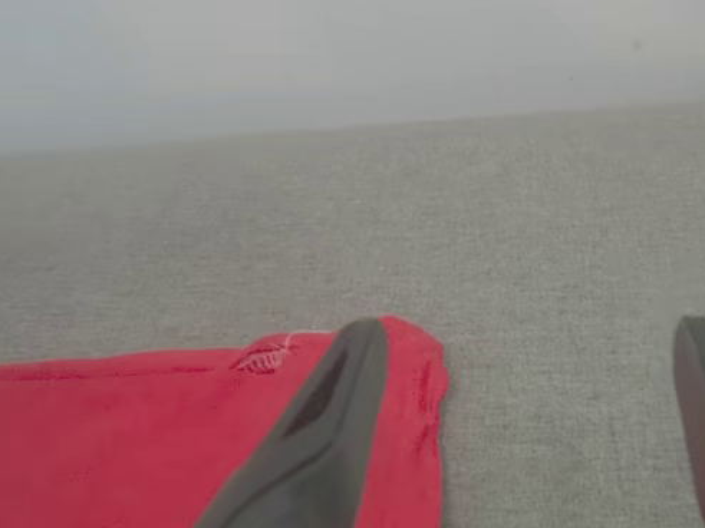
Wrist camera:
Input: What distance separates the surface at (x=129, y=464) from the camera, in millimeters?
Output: It's roughly 268 mm from the lens.
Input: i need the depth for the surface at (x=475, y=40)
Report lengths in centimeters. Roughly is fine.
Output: Looks like 54 cm.
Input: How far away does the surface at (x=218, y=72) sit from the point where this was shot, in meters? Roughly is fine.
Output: 0.59 m from the camera.
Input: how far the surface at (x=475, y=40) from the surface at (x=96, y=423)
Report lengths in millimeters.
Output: 392 mm
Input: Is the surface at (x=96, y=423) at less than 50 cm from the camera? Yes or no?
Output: Yes.
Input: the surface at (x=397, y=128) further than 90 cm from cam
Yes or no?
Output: No.
